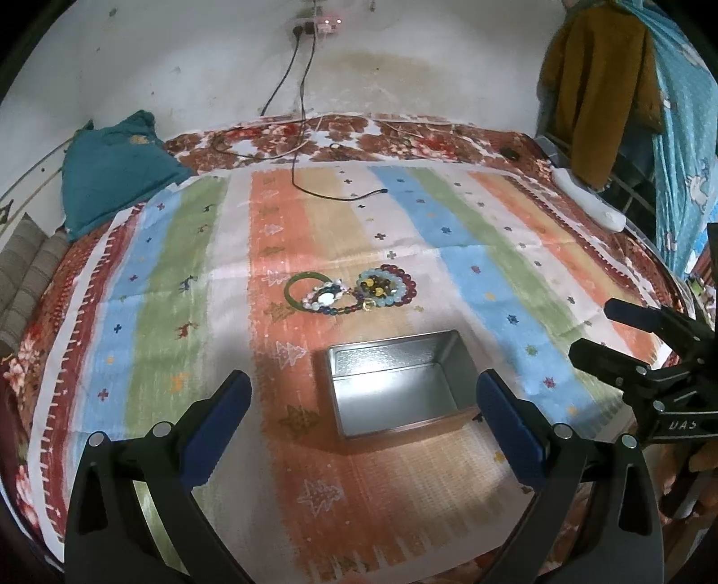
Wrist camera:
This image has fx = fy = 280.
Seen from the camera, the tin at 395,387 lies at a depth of 29.8 cm.
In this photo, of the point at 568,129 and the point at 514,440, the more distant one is the point at 568,129.
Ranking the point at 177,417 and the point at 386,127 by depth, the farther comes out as the point at 386,127.
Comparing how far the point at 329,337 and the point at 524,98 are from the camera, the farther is the point at 524,98.
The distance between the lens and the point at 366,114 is 90.6 cm.
